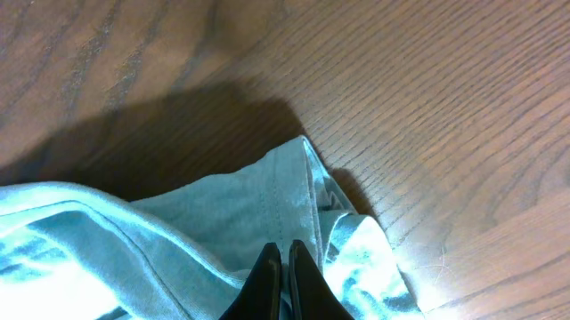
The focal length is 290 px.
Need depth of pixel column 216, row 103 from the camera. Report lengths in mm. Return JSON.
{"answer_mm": 157}

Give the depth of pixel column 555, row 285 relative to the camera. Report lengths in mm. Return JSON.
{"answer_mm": 205}

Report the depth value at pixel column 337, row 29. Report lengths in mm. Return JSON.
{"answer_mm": 147}

